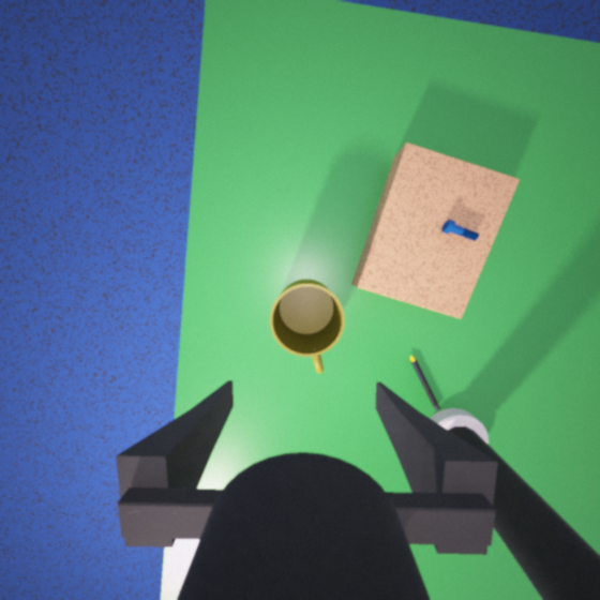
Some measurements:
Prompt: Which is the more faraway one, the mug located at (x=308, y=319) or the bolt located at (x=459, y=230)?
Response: Between the mug located at (x=308, y=319) and the bolt located at (x=459, y=230), the greater distance from the camera belongs to the mug.

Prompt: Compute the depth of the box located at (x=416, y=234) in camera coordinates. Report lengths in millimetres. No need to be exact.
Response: From the viewpoint of this photo, the box located at (x=416, y=234) is 287 mm away.

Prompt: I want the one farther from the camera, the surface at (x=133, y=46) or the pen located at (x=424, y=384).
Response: Checking the surface at (x=133, y=46) against the pen located at (x=424, y=384), the farther from the camera turns out to be the surface at (x=133, y=46).

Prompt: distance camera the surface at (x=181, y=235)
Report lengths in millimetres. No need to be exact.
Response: Seen from the camera, the surface at (x=181, y=235) lies at a depth of 1163 mm.

